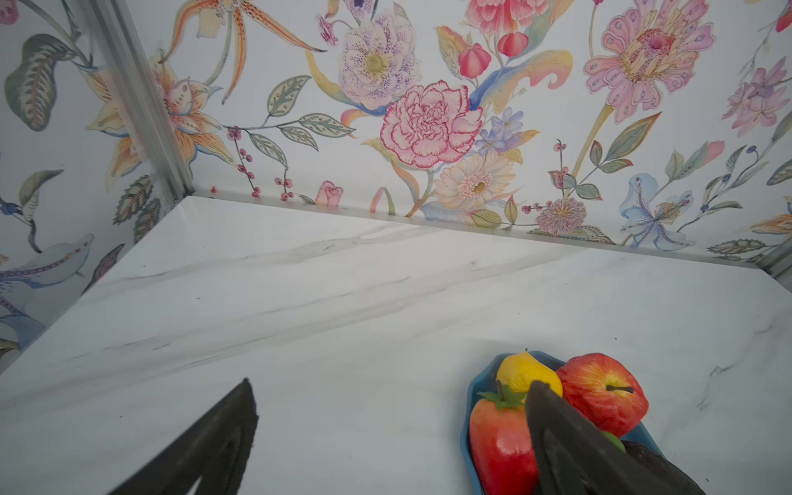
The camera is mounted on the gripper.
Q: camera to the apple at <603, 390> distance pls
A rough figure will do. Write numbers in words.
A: Two hundred forty-four millimetres
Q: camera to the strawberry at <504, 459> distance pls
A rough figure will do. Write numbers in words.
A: Two hundred fifteen millimetres
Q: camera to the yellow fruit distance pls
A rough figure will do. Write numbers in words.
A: Two hundred sixty-three millimetres
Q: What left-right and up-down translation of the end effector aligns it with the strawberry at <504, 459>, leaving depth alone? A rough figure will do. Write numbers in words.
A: Right eighty-seven millimetres and down one hundred fifty-one millimetres
